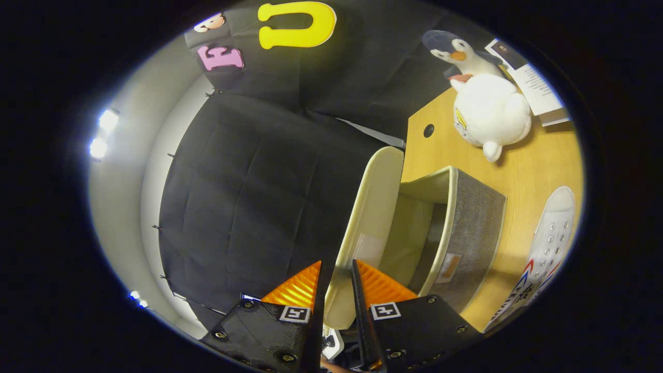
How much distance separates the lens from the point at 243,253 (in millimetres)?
858

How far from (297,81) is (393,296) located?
0.915 m

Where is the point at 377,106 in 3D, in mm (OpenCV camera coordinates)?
(190, -454, 670)

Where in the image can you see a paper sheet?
(535, 82)

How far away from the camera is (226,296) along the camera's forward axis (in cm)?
78.0

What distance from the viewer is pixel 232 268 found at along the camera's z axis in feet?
2.719

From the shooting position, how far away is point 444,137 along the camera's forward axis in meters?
0.392

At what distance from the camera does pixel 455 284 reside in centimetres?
13.2

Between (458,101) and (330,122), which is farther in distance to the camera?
(330,122)

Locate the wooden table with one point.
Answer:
[523, 176]

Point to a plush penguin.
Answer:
(485, 98)

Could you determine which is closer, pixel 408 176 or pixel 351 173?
pixel 408 176

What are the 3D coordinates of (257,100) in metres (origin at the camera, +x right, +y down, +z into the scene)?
(-0.542, -0.737, 0.922)

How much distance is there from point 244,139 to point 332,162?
2.057ft

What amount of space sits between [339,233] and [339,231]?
17 mm

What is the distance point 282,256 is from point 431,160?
90.9 cm

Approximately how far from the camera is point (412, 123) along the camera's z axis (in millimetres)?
615

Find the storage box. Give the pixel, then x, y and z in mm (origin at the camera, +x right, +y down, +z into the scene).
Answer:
[469,223], at (143, 37, 139)

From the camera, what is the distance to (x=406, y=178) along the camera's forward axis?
1.861 ft

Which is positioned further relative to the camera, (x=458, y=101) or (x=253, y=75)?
(x=253, y=75)

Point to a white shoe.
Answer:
[549,243]

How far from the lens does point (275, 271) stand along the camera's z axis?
86.1 cm
